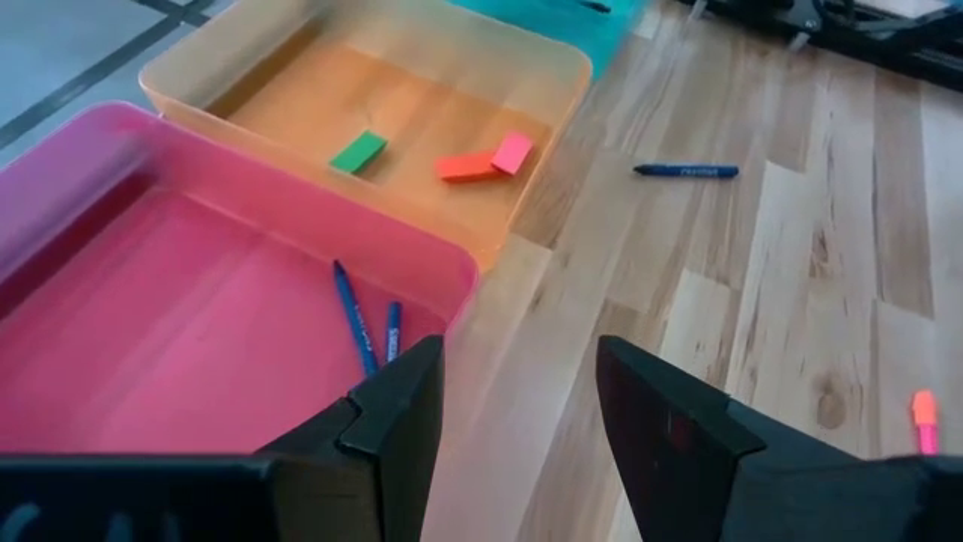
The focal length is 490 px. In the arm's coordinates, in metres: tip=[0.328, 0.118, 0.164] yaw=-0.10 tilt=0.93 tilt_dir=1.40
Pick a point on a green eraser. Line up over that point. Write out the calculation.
Green eraser: at (358, 152)
Going straight down, the gripper lands at: (477, 493)
Offset right in the picture ≈ -0.090 m
Offset up in the picture ≈ 0.227 m
Picture right, in the arm's axes = (cos(yaw), sin(yaw)) = (cos(-0.10), sin(-0.10)) = (0.995, -0.100)
Picture up, in the arm's axes = (-sin(yaw), cos(yaw)) = (0.100, 0.995)
Move = offset right × picture right + offset up × picture up = -0.090 × (0.995, -0.100) + 0.227 × (0.100, 0.995) = (-0.067, 0.235) m
Target = tip + move = (0.328, 0.118) + (-0.067, 0.235) = (0.261, 0.353) m
Distance to move = √((-0.067)² + 0.235²) = 0.244 m
Lined up before moving (within 0.02 m)? 0.244 ≥ 0.02, so no
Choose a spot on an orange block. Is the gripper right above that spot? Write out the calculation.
Orange block: at (467, 167)
Going straight down, the gripper lands at: (477, 493)
Offset right in the picture ≈ -0.010 m
Offset up in the picture ≈ 0.220 m
Picture right, in the arm's axes = (cos(yaw), sin(yaw)) = (cos(-0.10), sin(-0.10)) = (0.995, -0.100)
Picture up, in the arm's axes = (-sin(yaw), cos(yaw)) = (0.100, 0.995)
Move = offset right × picture right + offset up × picture up = -0.010 × (0.995, -0.100) + 0.220 × (0.100, 0.995) = (0.012, 0.220) m
Target = tip + move = (0.328, 0.118) + (0.012, 0.220) = (0.340, 0.338) m
Distance to move = √(0.012² + 0.220²) = 0.220 m
Lined up (within 0.02 m)? 0.220 ≥ 0.02, so no
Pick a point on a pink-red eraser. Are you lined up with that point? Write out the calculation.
Pink-red eraser: at (513, 152)
Going straight down, the gripper lands at: (477, 493)
Offset right in the picture ≈ 0.025 m
Offset up in the picture ≈ 0.235 m
Picture right, in the arm's axes = (cos(yaw), sin(yaw)) = (cos(-0.10), sin(-0.10)) = (0.995, -0.100)
Picture up, in the arm's axes = (-sin(yaw), cos(yaw)) = (0.100, 0.995)
Move = offset right × picture right + offset up × picture up = 0.025 × (0.995, -0.100) + 0.235 × (0.100, 0.995) = (0.048, 0.231) m
Target = tip + move = (0.328, 0.118) + (0.048, 0.231) = (0.376, 0.349) m
Distance to move = √(0.048² + 0.231²) = 0.236 m
Lined up (within 0.02 m)? 0.236 ≥ 0.02, so no
